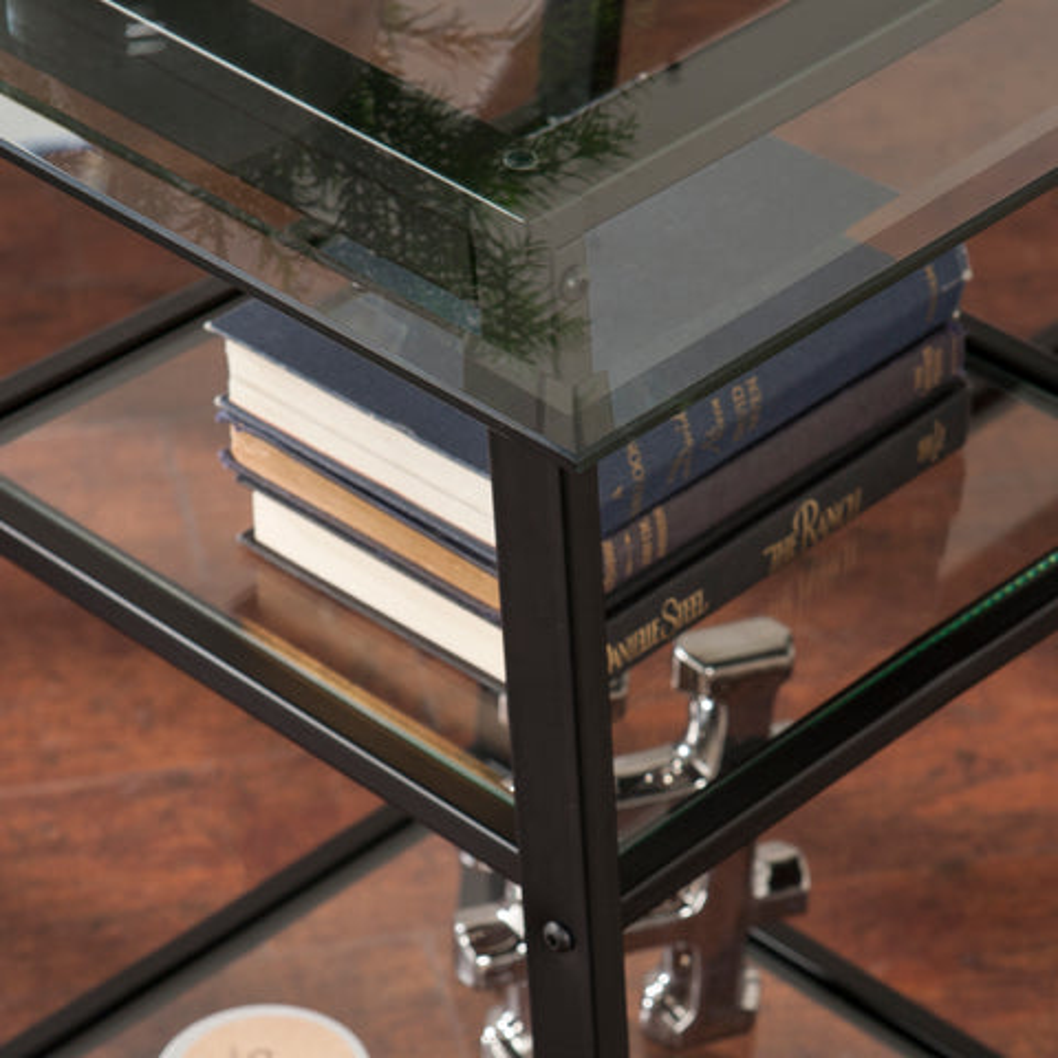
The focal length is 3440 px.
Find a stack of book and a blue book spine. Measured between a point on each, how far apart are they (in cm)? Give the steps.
Stack of book: pixel (660, 492), depth ≈ 122.6 cm
Blue book spine: pixel (776, 389), depth ≈ 127.3 cm
Difference across the image ≈ 5.9 cm
Depth difference = 127.3 - 122.6 = 4.7 cm
Total distance = sqrt(difference across the image^2 + depth difference^2) = sqrt(5.9^2 + 4.7^2) = 7.5 cm
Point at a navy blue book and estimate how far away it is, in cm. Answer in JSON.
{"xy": [455, 439], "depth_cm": 122.1}
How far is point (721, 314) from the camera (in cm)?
104.7
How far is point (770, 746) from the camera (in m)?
1.242
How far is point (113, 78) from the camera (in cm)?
115.3
